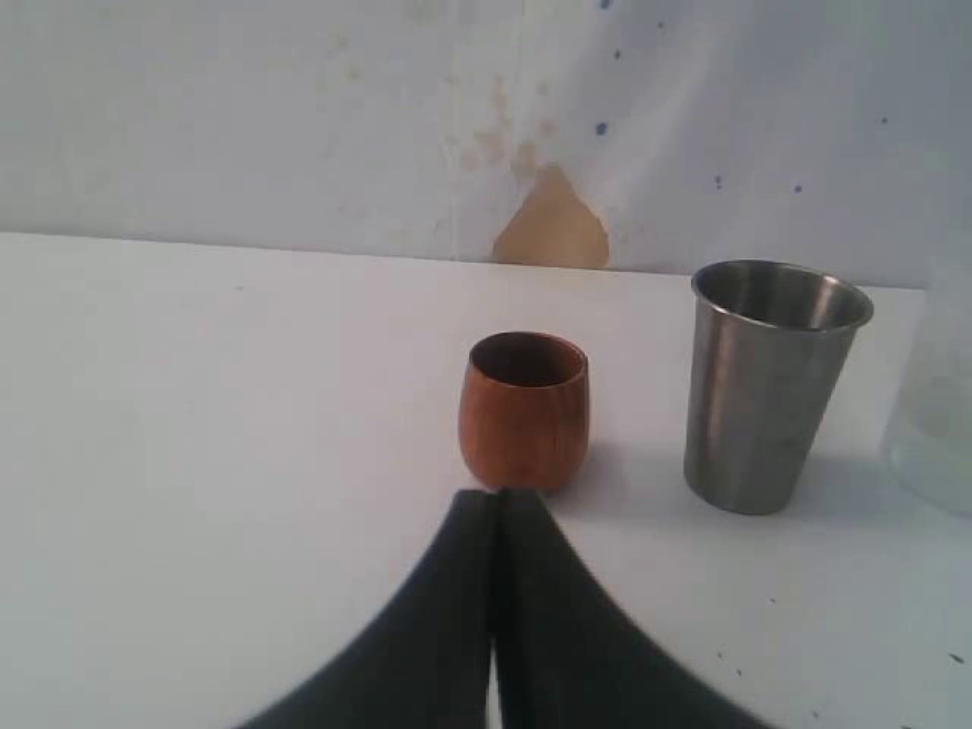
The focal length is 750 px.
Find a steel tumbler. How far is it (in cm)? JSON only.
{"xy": [772, 383], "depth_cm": 35.3}
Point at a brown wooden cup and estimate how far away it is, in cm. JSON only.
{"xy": [523, 410], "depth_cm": 37.5}
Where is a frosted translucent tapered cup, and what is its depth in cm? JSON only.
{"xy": [936, 410], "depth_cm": 40.5}
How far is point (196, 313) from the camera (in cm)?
60.0
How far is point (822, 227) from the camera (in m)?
0.68
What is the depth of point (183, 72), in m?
0.66
